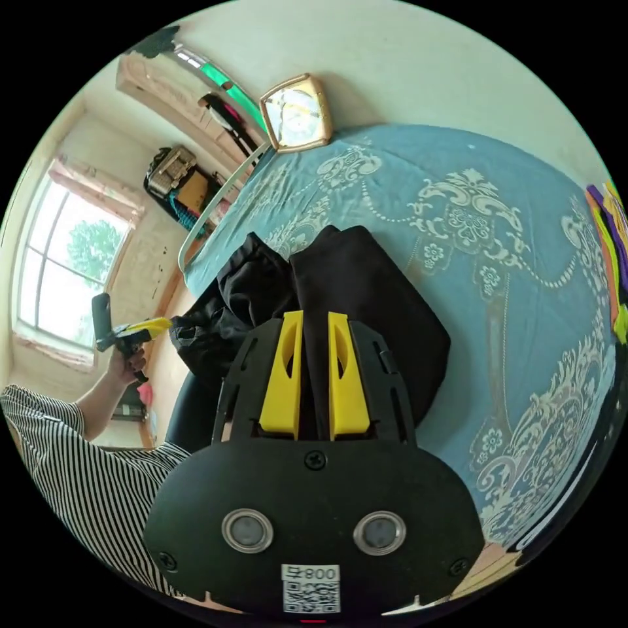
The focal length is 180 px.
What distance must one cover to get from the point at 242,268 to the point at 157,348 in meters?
3.188

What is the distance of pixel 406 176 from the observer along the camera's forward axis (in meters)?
0.361

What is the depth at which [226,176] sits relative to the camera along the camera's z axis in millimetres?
1545

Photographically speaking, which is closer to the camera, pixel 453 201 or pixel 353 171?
pixel 453 201

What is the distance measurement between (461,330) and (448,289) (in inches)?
2.93

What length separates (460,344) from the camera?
0.773ft

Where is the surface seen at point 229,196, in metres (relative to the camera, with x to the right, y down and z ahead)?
(-1.059, -1.482, 1.774)

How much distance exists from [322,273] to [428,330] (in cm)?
20.6

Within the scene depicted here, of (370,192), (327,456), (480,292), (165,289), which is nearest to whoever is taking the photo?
(327,456)

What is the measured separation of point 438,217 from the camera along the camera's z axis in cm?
30.3

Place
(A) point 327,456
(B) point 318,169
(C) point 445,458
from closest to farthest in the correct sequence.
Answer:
(A) point 327,456, (C) point 445,458, (B) point 318,169

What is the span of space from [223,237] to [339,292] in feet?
2.275

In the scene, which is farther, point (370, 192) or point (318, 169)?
point (318, 169)

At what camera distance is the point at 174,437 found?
1.107ft

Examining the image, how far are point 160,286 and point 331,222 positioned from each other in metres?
3.245

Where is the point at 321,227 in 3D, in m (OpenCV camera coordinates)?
(0.012, -0.240, 0.448)

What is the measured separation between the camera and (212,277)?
0.643 m

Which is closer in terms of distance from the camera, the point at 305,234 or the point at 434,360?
the point at 434,360

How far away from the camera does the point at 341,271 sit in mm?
319

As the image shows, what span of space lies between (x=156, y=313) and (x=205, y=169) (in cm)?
236.1

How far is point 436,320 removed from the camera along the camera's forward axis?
0.240 meters

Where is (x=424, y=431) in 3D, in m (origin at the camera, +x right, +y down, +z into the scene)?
(0.163, 0.169, 0.219)

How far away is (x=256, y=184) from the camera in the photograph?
2.433 ft
